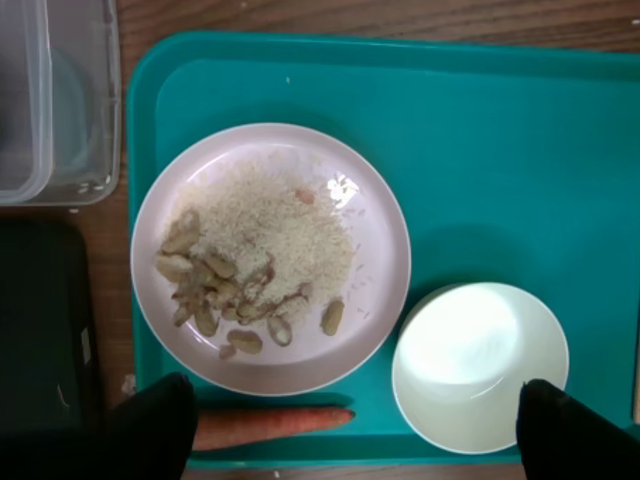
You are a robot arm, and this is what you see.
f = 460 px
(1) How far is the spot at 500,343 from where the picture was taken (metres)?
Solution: about 0.33m
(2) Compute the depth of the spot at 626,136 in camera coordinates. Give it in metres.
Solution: about 0.32m
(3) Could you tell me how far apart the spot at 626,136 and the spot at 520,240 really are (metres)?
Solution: about 0.11m
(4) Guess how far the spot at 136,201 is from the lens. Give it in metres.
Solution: about 0.31m
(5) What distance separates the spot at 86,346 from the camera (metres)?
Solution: about 0.33m
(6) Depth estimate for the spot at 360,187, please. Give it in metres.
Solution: about 0.32m
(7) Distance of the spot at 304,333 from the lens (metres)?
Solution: about 0.33m
